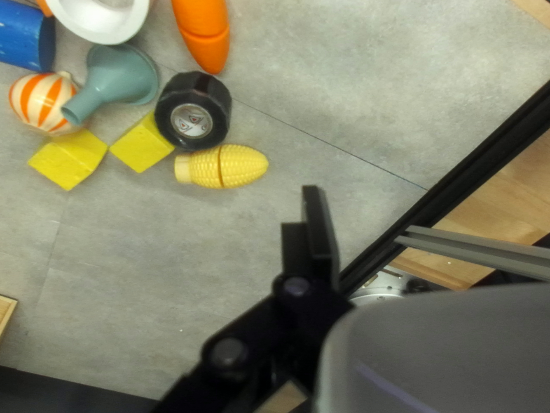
Query: What depth would a depth sensor at the camera report for the black roll?
Result: About 0.328 meters.
Query: If I'm looking through this camera, how far away is the toy carrot?
Result: About 0.280 meters.
Query: What width must the gripper clear to close on the toy corn?
Result: About 0.036 meters.
Query: What's the end-to-end length of the toy corn?
Result: About 0.079 meters.
Query: What's the range from the camera to the toy corn?
Result: About 0.362 meters.
